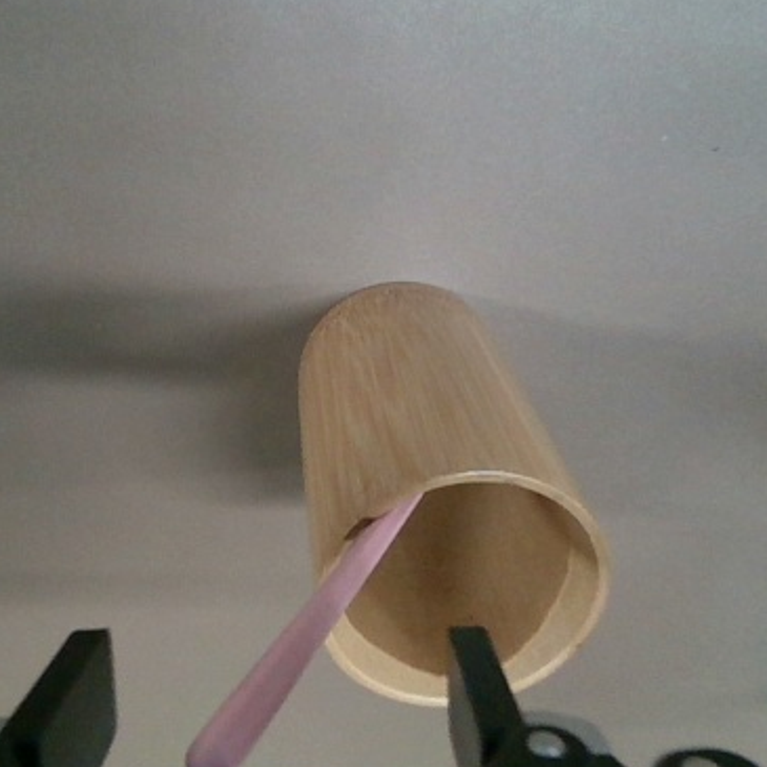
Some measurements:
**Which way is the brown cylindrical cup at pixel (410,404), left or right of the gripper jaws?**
right

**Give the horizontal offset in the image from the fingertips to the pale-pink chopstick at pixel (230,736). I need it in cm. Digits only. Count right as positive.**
-0.6

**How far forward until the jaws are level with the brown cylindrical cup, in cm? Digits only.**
6.6

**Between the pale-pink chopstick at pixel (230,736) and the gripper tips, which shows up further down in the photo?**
the pale-pink chopstick at pixel (230,736)

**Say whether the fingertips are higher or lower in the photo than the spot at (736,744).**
higher

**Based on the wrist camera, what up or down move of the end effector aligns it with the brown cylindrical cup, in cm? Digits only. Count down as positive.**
-4.0

